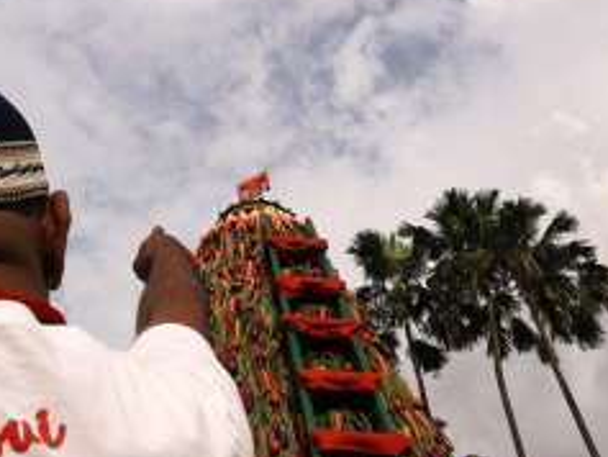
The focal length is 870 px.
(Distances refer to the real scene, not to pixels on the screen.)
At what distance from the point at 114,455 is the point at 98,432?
5 centimetres

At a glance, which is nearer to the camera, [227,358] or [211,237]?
[227,358]

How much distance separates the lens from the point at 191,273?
2229mm

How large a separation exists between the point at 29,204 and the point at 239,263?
5963 mm

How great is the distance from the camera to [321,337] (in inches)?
257

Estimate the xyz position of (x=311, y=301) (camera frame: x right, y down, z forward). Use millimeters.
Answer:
(39, 602, 7343)

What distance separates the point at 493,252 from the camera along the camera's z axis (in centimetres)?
3031

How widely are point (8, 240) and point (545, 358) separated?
29.0 meters

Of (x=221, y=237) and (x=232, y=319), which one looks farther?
(x=221, y=237)

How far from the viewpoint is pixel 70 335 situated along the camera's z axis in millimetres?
1543

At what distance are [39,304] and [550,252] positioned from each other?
30.1m

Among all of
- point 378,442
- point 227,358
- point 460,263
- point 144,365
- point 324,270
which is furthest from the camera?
point 460,263

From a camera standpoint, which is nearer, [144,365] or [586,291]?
[144,365]

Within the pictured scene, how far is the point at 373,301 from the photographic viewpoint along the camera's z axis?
1243 inches

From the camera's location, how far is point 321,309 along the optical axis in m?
7.22

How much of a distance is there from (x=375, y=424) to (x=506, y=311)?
25546mm

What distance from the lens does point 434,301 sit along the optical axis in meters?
31.0

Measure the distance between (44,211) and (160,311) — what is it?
0.35 meters

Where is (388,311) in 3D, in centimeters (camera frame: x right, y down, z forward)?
(276, 286, 3132)

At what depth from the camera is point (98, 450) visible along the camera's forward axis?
1406mm

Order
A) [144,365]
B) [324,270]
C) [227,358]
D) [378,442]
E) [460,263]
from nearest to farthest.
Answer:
[144,365]
[378,442]
[227,358]
[324,270]
[460,263]

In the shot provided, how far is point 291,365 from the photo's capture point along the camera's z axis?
624 centimetres

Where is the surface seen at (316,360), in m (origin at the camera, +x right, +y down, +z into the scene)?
(0.07, 0.96, 6.48)
